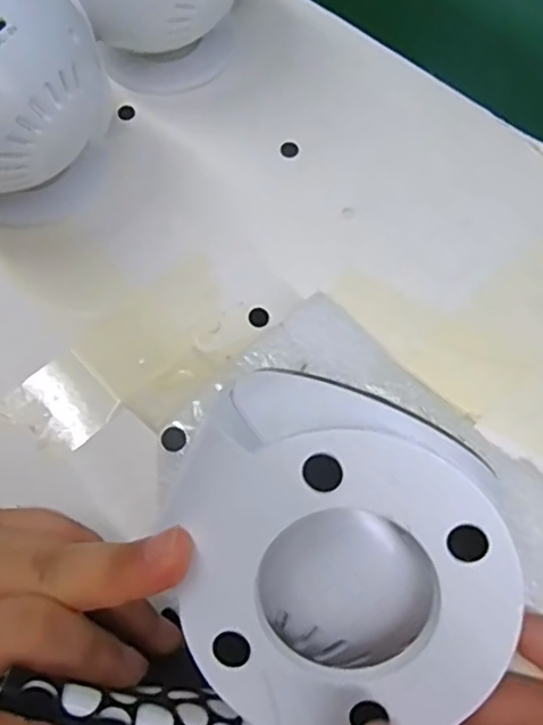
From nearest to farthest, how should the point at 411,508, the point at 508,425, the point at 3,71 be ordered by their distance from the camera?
the point at 411,508, the point at 3,71, the point at 508,425

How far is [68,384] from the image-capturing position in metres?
0.307

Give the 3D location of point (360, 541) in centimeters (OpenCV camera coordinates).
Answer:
(2.4, 4.9, 18.1)

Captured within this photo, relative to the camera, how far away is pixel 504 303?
32.3 cm

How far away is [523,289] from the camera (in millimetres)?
326

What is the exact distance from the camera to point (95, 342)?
314mm

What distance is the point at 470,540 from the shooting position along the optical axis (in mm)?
163

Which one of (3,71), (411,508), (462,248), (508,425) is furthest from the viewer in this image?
(462,248)

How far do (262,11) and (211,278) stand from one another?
19.2 cm

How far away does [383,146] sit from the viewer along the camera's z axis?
0.356 metres

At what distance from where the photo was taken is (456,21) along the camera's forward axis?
134.3 centimetres

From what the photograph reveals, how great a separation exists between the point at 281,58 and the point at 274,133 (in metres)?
0.056

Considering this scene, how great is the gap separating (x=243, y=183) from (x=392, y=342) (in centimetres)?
12.4

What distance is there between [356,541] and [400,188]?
22.7 centimetres

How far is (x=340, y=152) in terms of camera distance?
1.175 ft

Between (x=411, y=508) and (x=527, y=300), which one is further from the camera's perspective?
(x=527, y=300)

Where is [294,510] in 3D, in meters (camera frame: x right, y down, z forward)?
(0.006, 0.037, 0.164)

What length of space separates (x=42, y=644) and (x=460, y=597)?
10.5cm

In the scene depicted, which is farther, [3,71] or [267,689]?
[3,71]

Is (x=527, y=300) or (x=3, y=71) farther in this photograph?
(x=527, y=300)

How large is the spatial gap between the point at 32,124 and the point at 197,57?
6.10 inches

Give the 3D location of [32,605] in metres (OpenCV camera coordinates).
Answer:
(-0.061, 0.062, 0.164)

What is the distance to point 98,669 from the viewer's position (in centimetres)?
16.9
